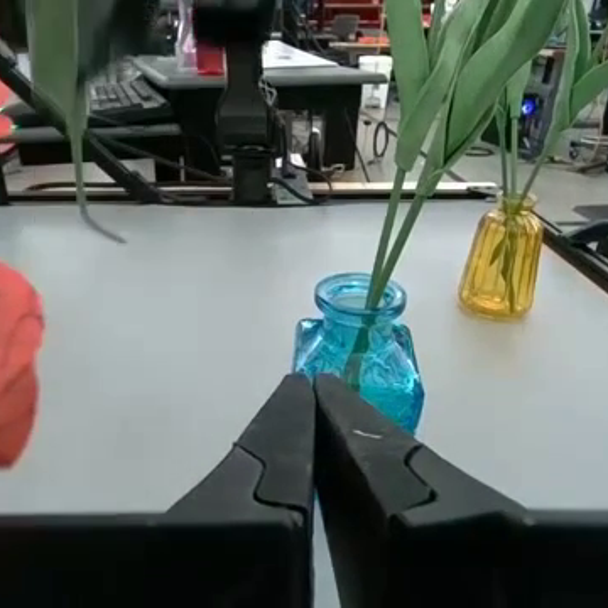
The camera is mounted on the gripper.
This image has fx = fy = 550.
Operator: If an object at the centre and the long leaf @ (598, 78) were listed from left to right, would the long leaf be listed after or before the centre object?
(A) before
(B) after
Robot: B
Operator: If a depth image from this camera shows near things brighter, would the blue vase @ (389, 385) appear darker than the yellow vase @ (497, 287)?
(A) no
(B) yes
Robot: A
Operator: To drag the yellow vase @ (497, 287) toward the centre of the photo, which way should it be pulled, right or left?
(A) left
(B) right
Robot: A
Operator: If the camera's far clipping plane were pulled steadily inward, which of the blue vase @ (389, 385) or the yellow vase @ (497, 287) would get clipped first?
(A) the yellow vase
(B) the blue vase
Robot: A
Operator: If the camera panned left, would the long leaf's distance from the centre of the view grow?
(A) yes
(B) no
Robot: A
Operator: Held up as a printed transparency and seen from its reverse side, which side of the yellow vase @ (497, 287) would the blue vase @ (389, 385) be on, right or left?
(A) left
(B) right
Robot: B
